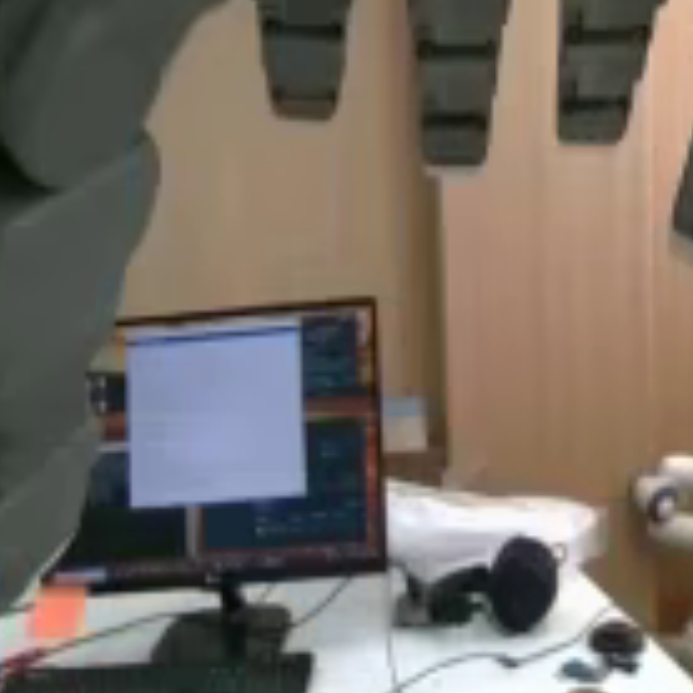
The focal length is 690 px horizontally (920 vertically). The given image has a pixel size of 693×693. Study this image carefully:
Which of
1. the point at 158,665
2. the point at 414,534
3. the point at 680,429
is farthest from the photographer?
the point at 680,429

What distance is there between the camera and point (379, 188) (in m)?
2.75

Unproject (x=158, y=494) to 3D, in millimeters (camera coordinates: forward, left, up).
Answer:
(1097, 291, -175)

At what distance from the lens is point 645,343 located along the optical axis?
2.62 meters

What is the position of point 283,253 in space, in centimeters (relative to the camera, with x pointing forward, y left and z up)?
(274.5, 24.0, 27.2)

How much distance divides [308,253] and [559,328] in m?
1.00

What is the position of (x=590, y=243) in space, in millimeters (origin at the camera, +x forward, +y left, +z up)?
(2587, -938, 300)

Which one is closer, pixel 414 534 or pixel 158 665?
pixel 158 665

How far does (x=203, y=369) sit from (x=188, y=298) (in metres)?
1.68

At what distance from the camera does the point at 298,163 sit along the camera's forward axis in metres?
2.74

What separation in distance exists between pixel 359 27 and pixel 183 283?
101.5cm

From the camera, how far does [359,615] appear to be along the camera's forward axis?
3.733ft

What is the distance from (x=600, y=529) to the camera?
121.1 cm

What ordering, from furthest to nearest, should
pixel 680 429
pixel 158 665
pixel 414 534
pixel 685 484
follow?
pixel 680 429, pixel 685 484, pixel 414 534, pixel 158 665

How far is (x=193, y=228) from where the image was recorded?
2727 millimetres

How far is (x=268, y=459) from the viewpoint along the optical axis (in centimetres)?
108.2

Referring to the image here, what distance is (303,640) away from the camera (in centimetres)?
107.6

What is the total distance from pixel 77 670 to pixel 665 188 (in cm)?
255.0

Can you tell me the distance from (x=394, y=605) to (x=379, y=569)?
0.14 metres

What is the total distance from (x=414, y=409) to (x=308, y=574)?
1.39 metres

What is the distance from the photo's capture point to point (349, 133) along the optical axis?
2.74m

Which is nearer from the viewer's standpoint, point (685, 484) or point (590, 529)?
point (590, 529)

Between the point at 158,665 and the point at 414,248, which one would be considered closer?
the point at 158,665
